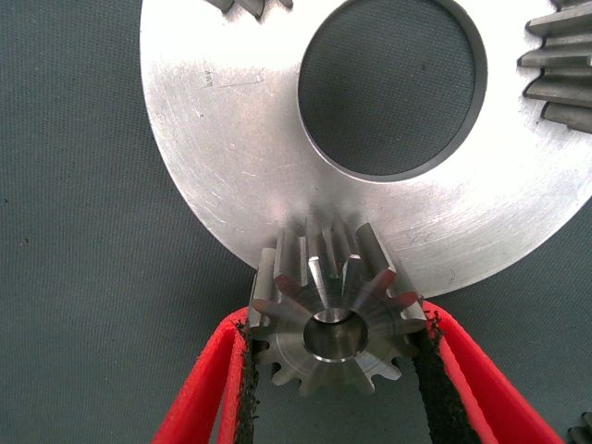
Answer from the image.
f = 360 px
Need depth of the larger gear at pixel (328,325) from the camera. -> It's about 3.5 inches away.
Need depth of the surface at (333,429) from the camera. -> It's about 6.2 inches away.
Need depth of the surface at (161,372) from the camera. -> It's about 5.8 inches away.
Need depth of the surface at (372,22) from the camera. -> It's about 3.7 inches away.
